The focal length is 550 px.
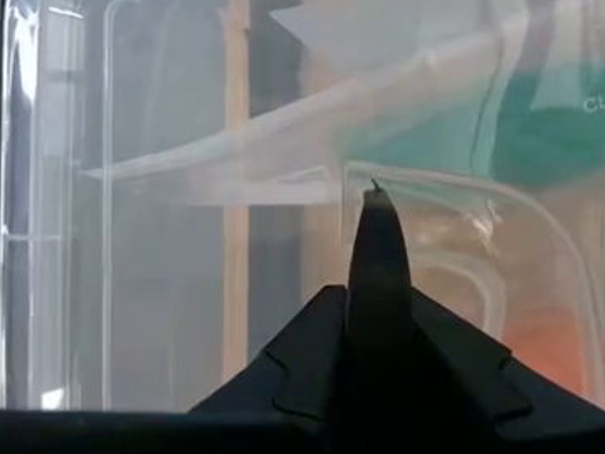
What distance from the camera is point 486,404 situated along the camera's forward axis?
0.062 meters

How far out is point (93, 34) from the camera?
0.935ft

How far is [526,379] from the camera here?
0.067 meters

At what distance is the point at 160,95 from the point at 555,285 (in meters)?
0.198

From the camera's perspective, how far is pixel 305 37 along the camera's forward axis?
0.785ft

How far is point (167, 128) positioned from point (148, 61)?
3.7cm

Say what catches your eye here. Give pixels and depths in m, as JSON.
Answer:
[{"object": "green bandage", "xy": [557, 140], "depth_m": 0.204}, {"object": "raised ridge", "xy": [439, 179], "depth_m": 0.214}]

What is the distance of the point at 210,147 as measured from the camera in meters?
0.256

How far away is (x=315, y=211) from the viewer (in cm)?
23.4

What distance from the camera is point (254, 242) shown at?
0.246m

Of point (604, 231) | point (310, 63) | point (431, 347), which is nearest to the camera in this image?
point (431, 347)

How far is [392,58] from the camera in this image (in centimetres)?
22.5

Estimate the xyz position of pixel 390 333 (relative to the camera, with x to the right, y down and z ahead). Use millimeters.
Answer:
(14, 16, 84)

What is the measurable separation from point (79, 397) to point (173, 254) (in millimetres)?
94

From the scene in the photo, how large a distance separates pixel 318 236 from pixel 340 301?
13.7 cm

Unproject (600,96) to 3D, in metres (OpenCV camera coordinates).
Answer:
(0.111, -0.049, 0.200)

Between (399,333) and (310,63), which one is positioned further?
(310,63)

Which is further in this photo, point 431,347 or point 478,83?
point 478,83
